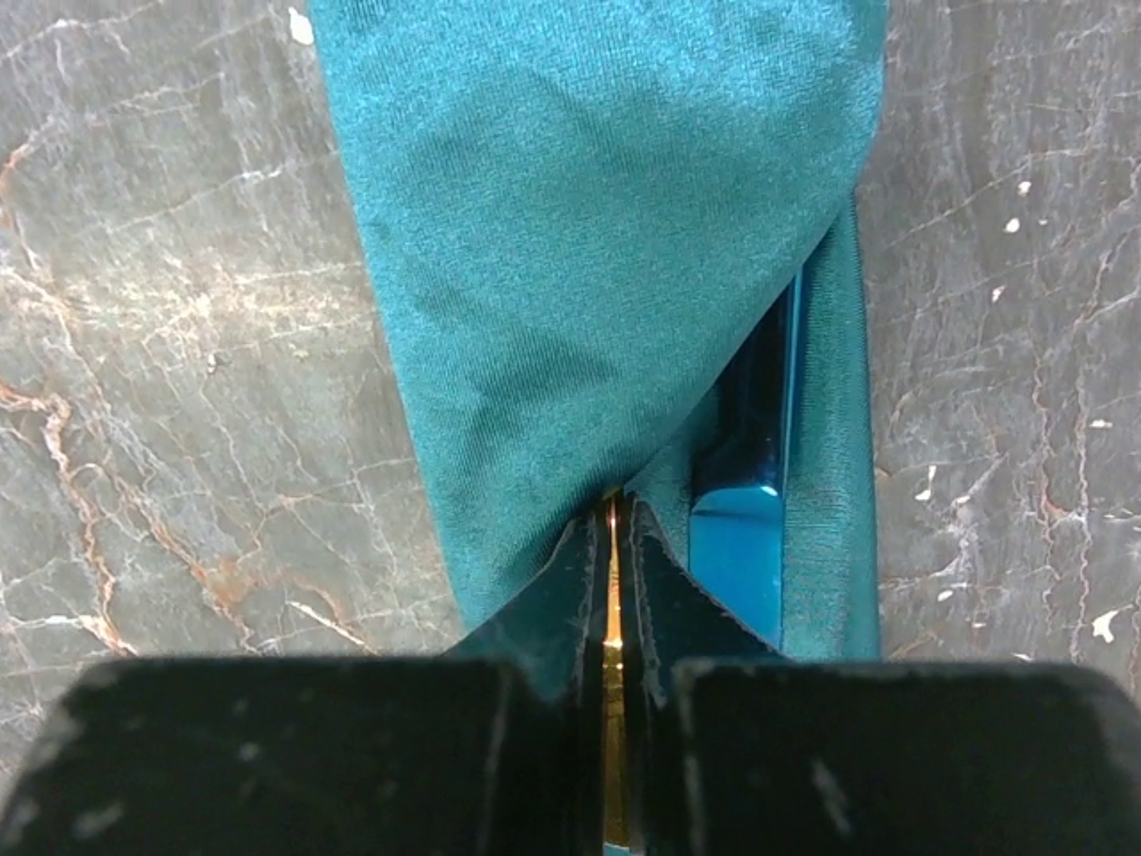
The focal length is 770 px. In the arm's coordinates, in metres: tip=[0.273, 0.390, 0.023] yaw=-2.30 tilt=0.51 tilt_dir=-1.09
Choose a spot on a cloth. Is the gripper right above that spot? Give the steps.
Cloth: at (605, 150)
Where the gripper would land: (606, 486)
Gap right in the image ≈ -0.004 m
Gap up in the image ≈ 0.068 m
Image right, in the arm's axes = (cos(yaw), sin(yaw)) = (cos(-2.30), sin(-2.30)) = (-0.666, -0.746)
Image up, in the arm's axes = (-sin(yaw), cos(yaw)) = (0.746, -0.666)
Move = gap right × image right + gap up × image up = -0.004 × (-0.666, -0.746) + 0.068 × (0.746, -0.666) = (0.053, -0.042) m
Target = tip + move = (0.273, 0.390) + (0.053, -0.042) = (0.326, 0.348) m
Length of the move = √(0.053² + (-0.042)²) = 0.068 m
Lined up (within 0.02 m)? 0.068 ≥ 0.02, so no
